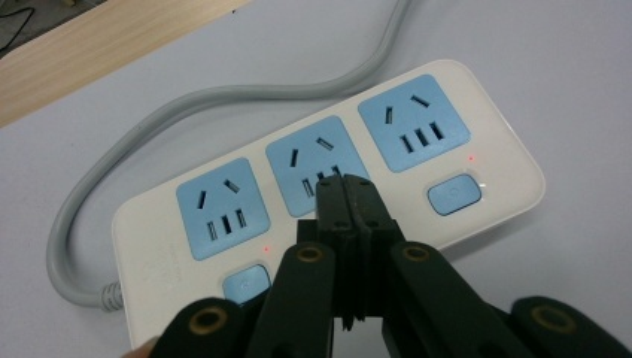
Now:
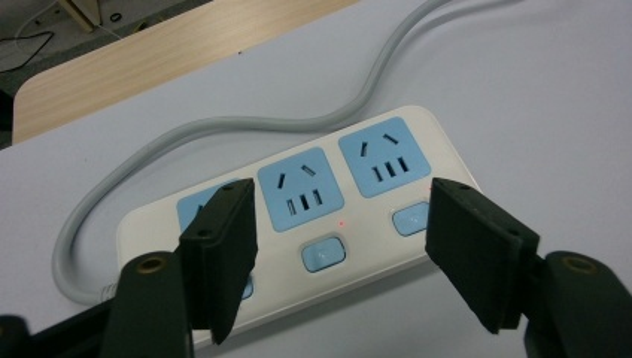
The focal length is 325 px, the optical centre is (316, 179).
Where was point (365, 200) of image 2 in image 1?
[395, 175]
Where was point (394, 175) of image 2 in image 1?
[426, 144]
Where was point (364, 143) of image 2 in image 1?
[388, 108]
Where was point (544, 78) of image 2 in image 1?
[595, 17]
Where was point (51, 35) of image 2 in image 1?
[31, 11]
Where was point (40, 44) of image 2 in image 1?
[22, 21]
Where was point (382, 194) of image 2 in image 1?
[414, 167]
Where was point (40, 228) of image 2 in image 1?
[31, 223]
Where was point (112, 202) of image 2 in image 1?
[106, 190]
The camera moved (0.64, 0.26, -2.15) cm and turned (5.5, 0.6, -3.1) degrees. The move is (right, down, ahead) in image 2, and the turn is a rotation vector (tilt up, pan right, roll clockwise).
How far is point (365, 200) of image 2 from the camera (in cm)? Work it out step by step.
Match in image 1: (395, 175)
Lens distortion: small
Corrected for the turn = (395, 175) rotated by (-5.5, -0.6, 3.1) degrees = (391, 210)
Shift in x = 391 − 365 = 26 px
Pixels from centre = 391 − 316 = 75 px
Depth = (focal length × move right − pixels from centre × move ahead) / shift = (325 × 0.64 − 75 × (-2.15)) / 26 = (208 − (-161.25)) / 26 = 369.25 / 26 = 14.2 cm
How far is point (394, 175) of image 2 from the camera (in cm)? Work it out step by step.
Match in image 1: (426, 144)
Lens distortion: small
Corrected for the turn = (426, 144) rotated by (-5.5, -0.6, 3.1) degrees = (423, 181)
Shift in x = 423 − 394 = 29 px
Pixels from centre = 423 − 316 = 107 px
Depth = (focal length × move right − pixels from centre × move ahead) / shift = (325 × 0.64 − 107 × (-2.15)) / 29 = (208 − (-230.05)) / 29 = 438.05 / 29 = 15.1 cm
